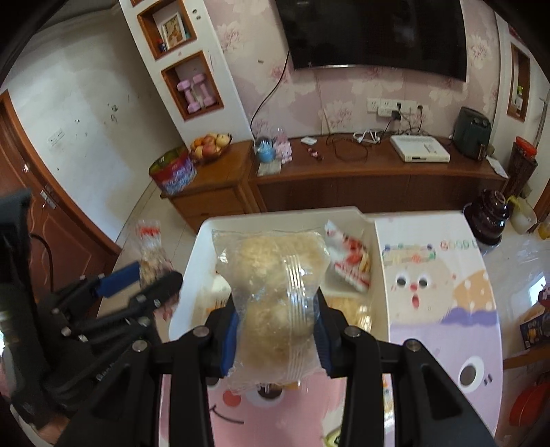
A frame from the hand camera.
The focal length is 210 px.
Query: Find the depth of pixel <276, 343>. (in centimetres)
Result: 9.6 centimetres
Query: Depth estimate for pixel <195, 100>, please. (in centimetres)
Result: 102.8 centimetres
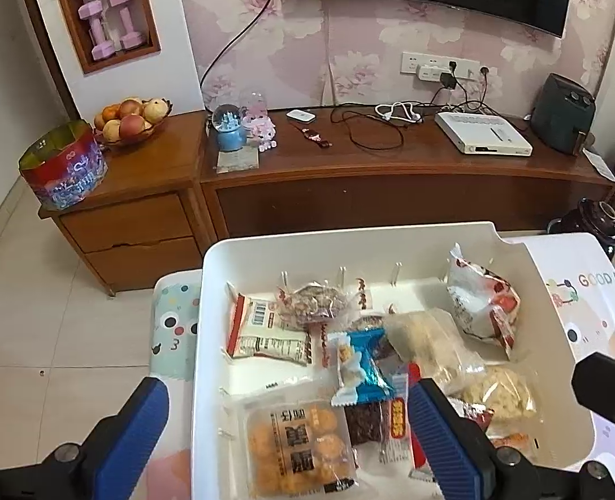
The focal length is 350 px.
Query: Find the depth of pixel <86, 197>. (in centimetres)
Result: 80.5 centimetres
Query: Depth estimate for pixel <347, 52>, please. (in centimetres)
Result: 110.8 centimetres
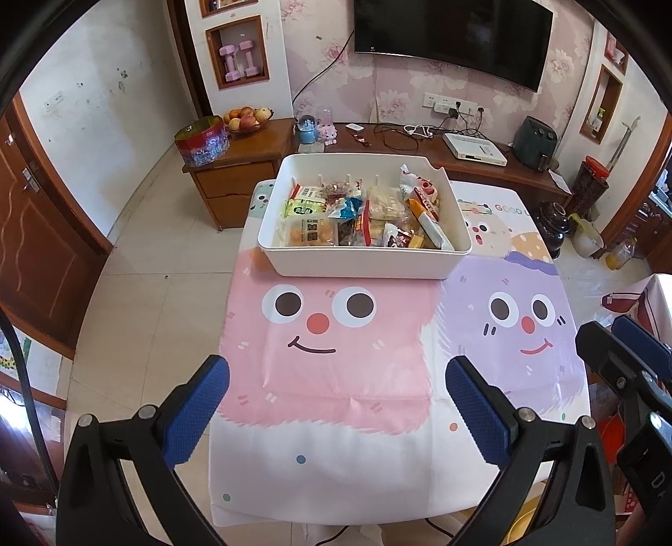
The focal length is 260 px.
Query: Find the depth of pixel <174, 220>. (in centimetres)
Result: 148.6 centimetres
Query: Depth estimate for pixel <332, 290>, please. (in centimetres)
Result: 41.0 centimetres
